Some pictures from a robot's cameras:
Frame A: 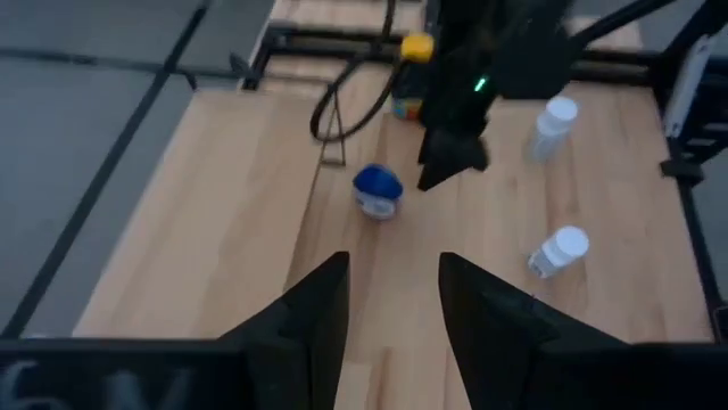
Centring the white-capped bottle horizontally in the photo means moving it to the left.
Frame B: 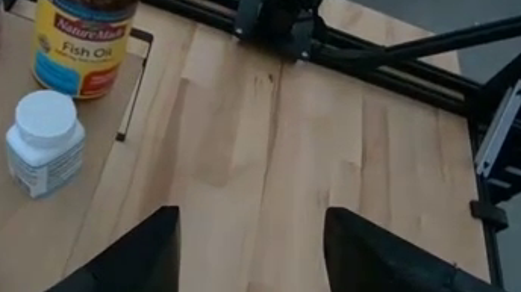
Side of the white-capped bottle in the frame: left.
